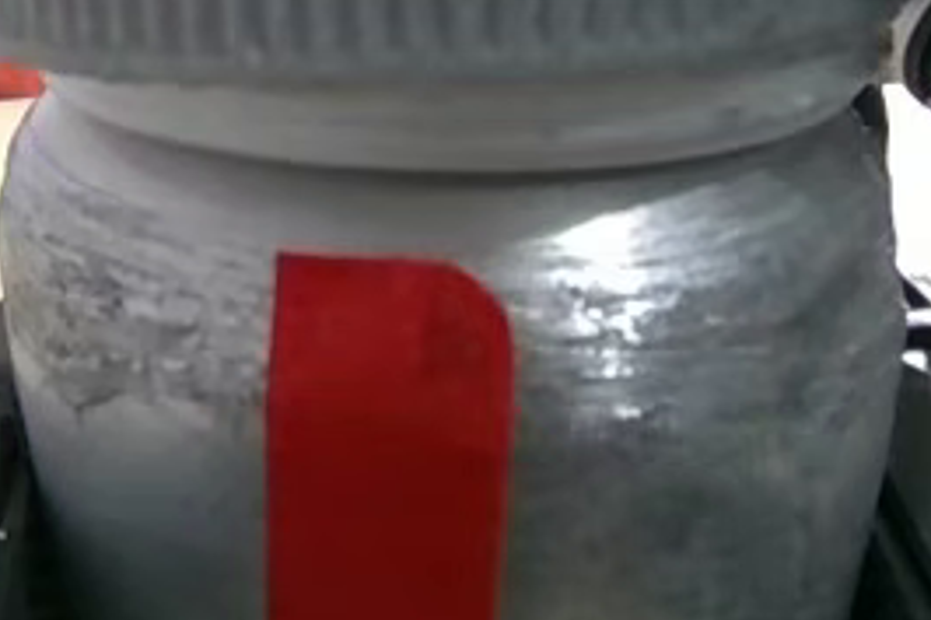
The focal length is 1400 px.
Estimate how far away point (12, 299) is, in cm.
7.0
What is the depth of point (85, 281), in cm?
6.5
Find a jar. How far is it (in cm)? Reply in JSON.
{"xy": [449, 558], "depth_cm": 6.0}
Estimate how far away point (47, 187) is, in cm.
6.6
